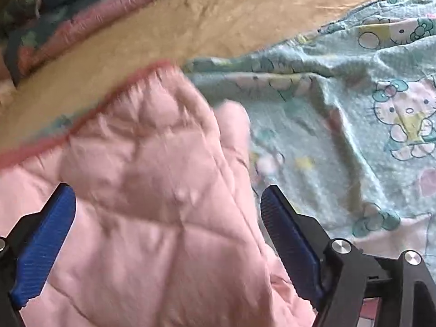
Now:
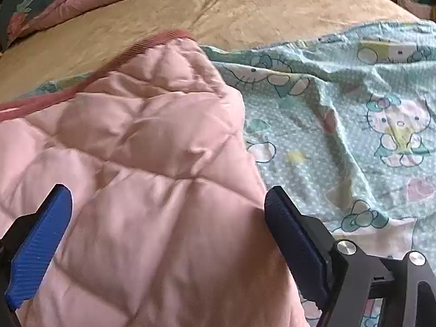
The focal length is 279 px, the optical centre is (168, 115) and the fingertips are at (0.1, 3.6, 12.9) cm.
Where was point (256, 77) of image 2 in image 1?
[259, 85]
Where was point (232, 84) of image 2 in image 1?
[235, 97]
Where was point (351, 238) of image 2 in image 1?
[363, 243]
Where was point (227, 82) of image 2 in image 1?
[227, 99]
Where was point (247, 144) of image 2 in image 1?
[256, 157]
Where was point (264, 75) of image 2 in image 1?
[266, 81]
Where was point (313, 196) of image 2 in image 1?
[323, 204]
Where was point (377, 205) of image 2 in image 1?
[388, 205]
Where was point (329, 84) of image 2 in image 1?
[332, 80]
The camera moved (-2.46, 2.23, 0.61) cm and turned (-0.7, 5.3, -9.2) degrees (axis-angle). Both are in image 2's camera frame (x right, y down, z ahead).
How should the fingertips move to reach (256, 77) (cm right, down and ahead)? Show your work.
In image 1: (259, 85)
Lens distortion: small
With the camera's turn undone = (259, 85) rotated by (0.7, -5.3, 9.2) degrees = (235, 95)
Disparity in x = 235 - 256 = -21 px
Pixels from centre = 235 - 168 = 67 px
Depth = (focal length × move right - pixels from centre × move ahead) / disparity = (279 × (-2.46) - 67 × 0.61) / (-21) = (-686.34 - 40.87) / (-21) = -727.21 / (-21) = 34.6 cm
Right of the camera ≈ 11.4 cm
Down from the camera ≈ -4.9 cm
Offset = (right, down, depth) - fingertips = (11.4, -4.9, 34.6) - (0.1, 3.6, 12.9) = (11.3, -8.5, 21.7) cm
Between the fingers? no
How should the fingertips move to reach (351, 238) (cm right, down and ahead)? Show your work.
In image 1: (363, 243)
Lens distortion: noticeable, but triangulation still works here
With the camera's turn undone = (363, 243) rotated by (0.7, -5.3, 9.2) degrees = (305, 258)
Disparity in x = 305 - 351 = -46 px
Pixels from centre = 305 - 168 = 137 px
Depth = (focal length × move right - pixels from centre × move ahead) / disparity = (279 × (-2.46) - 137 × 0.61) / (-46) = (-686.34 - 83.57) / (-46) = -769.91 / (-46) = 16.7 cm
Right of the camera ≈ 14.3 cm
Down from the camera ≈ 9.5 cm
Offset = (right, down, depth) - fingertips = (14.3, 9.5, 16.7) - (0.1, 3.6, 12.9) = (14.2, 5.9, 3.8) cm
Between the fingers? no
